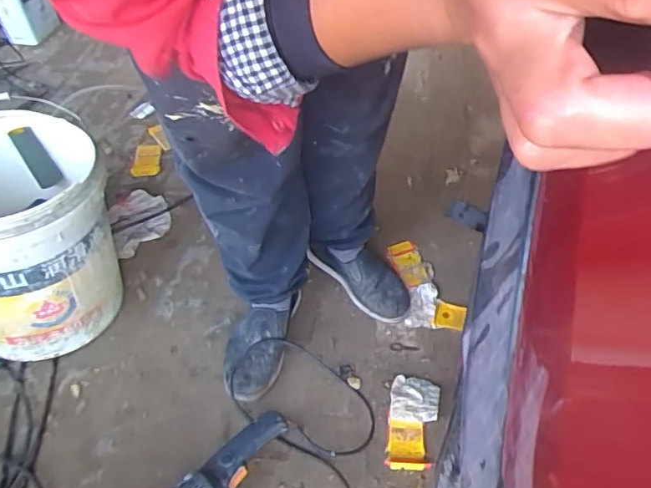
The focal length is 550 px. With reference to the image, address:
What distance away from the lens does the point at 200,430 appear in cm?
98.3

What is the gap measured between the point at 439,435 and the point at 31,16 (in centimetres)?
168.6

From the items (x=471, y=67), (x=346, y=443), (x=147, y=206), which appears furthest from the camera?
(x=471, y=67)

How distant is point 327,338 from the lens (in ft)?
3.615

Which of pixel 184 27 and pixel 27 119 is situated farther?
pixel 27 119

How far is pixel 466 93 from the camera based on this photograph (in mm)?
1639

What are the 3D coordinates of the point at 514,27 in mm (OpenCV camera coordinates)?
(59, -68, 162)

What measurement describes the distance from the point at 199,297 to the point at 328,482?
0.458 metres

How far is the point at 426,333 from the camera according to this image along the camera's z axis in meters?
1.097

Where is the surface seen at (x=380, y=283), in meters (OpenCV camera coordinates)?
(0.115, 0.080, 1.123)

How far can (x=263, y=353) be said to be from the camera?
1.022 m

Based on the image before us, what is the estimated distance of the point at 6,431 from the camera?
0.995 metres

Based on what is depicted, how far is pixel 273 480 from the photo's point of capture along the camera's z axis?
950 mm

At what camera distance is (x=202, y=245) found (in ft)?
4.229

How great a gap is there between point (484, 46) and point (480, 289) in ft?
0.744

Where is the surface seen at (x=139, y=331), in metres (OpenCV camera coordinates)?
(-0.363, 0.169, 1.120)

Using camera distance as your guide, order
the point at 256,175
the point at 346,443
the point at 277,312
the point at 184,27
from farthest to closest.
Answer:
the point at 277,312, the point at 346,443, the point at 256,175, the point at 184,27

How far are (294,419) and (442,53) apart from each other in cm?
132.2

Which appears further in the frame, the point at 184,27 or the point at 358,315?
the point at 358,315

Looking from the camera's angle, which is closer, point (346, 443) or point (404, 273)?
point (346, 443)

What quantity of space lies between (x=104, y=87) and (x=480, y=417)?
1581mm

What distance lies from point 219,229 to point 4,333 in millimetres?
428

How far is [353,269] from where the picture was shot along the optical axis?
111.8cm
